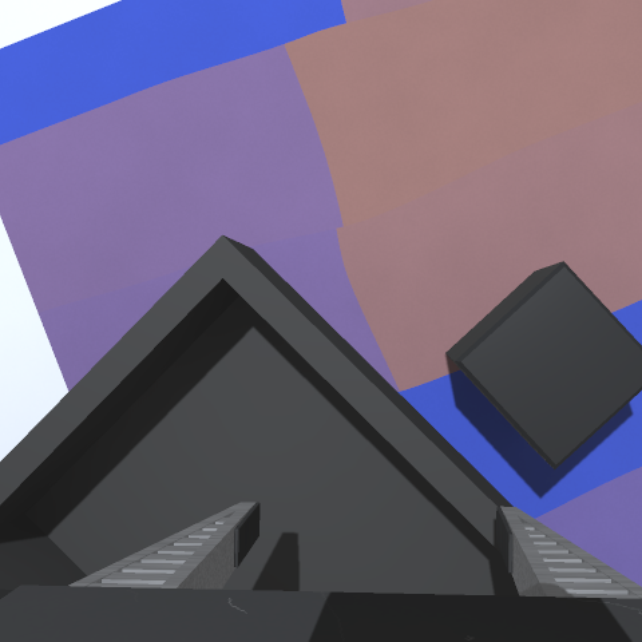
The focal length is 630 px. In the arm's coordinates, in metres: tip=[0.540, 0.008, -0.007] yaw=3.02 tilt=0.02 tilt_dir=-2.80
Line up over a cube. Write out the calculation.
Cube: at (554, 361)
Where the gripper would land: (383, 473)
Offset right in the image ≈ 0.043 m
Offset up in the image ≈ 0.036 m
Image right, in the arm's axes = (cos(yaw), sin(yaw)) = (cos(3.02), sin(3.02)) = (-0.993, 0.121)
Image up, in the arm's axes = (-sin(yaw), cos(yaw)) = (-0.121, -0.993)
Move = offset right × image right + offset up × image up = 0.043 × (-0.993, 0.121) + 0.036 × (-0.121, -0.993) = (-0.047, -0.031) m
New position = tip + move = (0.540, 0.008) + (-0.047, -0.031) = (0.493, -0.023) m
Distance to move = √((-0.047)² + (-0.031)²) = 0.056 m
Lined up already (within 0.02 m)? 0.056 ≥ 0.02, so no
